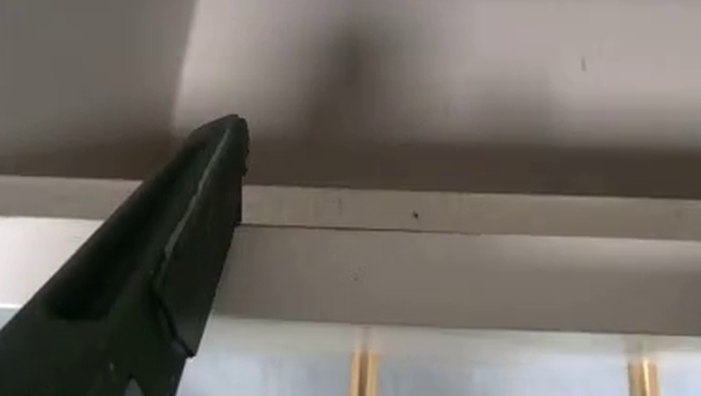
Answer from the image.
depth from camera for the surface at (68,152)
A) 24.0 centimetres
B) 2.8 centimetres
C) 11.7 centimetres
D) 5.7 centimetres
A

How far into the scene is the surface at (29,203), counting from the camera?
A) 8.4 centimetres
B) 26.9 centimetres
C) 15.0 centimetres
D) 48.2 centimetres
C

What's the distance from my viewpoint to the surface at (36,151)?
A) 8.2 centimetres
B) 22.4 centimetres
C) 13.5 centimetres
B

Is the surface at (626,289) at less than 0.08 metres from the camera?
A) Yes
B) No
B

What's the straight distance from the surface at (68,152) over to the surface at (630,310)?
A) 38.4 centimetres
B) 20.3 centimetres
B

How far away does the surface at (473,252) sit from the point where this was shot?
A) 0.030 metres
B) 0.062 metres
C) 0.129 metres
C

